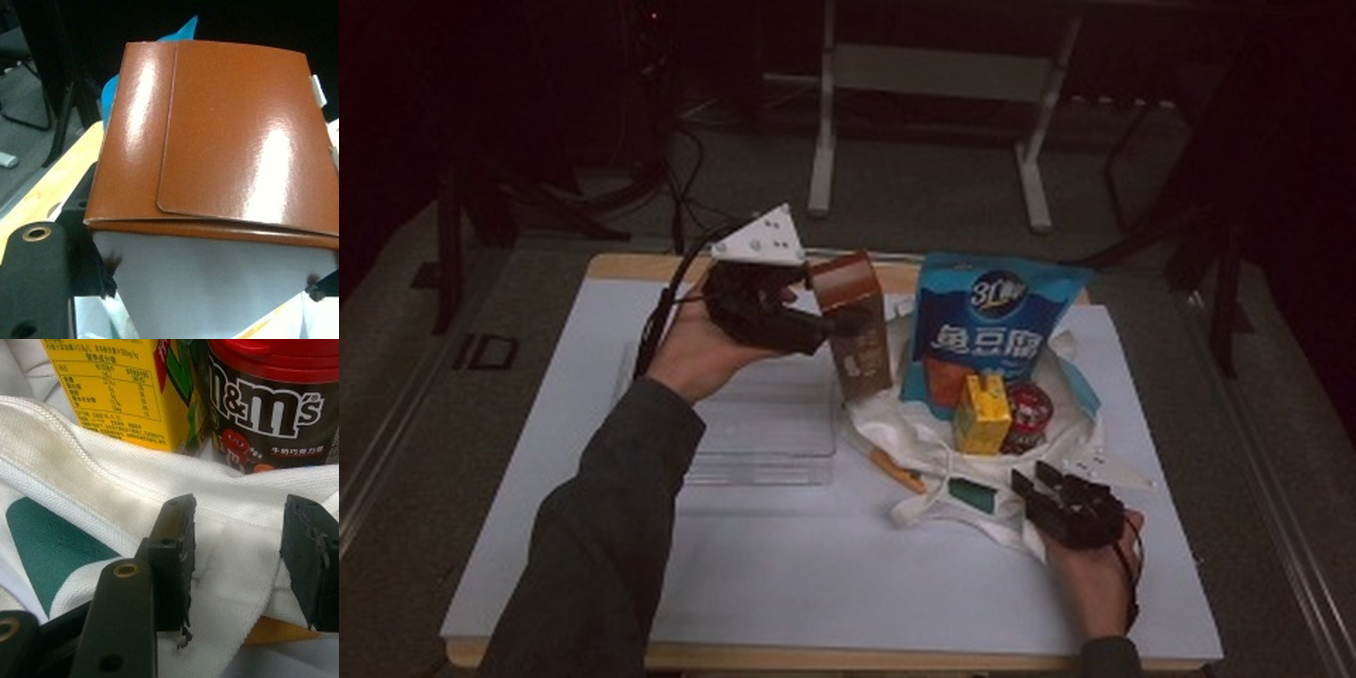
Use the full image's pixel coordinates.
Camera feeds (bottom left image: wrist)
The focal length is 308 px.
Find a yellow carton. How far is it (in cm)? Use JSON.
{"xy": [115, 387], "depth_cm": 10.6}
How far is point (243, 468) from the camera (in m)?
0.128
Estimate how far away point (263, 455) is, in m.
0.119
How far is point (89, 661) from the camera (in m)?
0.045
